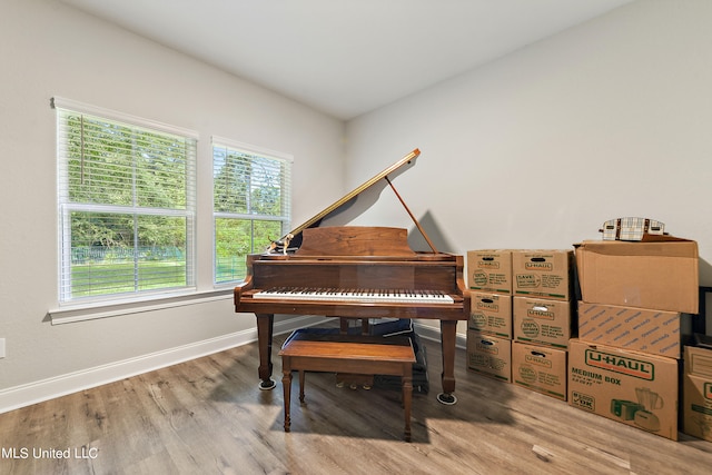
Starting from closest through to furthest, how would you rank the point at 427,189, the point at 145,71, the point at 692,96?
the point at 692,96, the point at 145,71, the point at 427,189

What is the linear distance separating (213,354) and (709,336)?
11.8 ft

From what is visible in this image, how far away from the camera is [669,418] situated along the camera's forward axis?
1487mm

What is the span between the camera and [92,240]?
6.94 feet

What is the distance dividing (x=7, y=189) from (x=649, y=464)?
388cm

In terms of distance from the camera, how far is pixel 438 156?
9.89 ft

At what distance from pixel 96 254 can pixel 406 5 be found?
2.94 m

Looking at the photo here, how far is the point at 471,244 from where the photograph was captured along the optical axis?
279 cm

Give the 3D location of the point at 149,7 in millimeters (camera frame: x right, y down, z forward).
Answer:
(-1466, -1636, 1988)

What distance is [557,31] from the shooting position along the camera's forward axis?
2256 mm

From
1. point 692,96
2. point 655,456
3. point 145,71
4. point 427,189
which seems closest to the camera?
point 655,456

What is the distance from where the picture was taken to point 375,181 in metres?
1.99

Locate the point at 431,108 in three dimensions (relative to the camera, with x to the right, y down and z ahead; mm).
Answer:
(821, -1410, 3059)

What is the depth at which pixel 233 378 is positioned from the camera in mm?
2148

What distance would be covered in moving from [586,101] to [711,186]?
3.09 feet

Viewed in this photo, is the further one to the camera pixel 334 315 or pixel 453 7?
pixel 453 7

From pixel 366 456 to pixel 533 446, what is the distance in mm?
862

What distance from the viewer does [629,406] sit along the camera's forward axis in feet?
5.22

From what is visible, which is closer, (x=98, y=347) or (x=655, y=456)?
(x=655, y=456)

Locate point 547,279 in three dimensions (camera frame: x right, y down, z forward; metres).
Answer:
(1.33, 0.29, 1.95)

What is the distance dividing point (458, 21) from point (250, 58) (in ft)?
5.92

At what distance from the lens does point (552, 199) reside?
7.62 ft

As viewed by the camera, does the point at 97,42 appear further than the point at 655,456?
Yes
